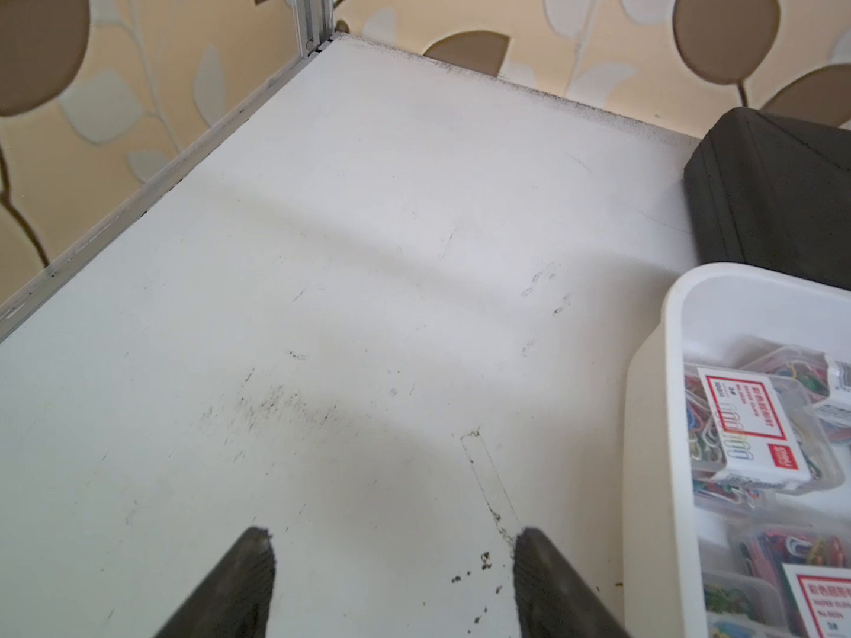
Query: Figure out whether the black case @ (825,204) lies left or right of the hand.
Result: I'd say right.
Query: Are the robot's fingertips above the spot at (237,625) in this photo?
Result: Yes.
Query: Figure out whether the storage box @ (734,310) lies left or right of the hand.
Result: I'd say right.
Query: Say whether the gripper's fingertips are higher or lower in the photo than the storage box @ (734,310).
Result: In the photo, the gripper's fingertips appear lower than the storage box @ (734,310).
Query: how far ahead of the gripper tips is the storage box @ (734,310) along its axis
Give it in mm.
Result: Approximately 141 millimeters.
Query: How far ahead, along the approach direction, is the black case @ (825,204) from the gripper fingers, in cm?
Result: Roughly 20.4 centimeters.
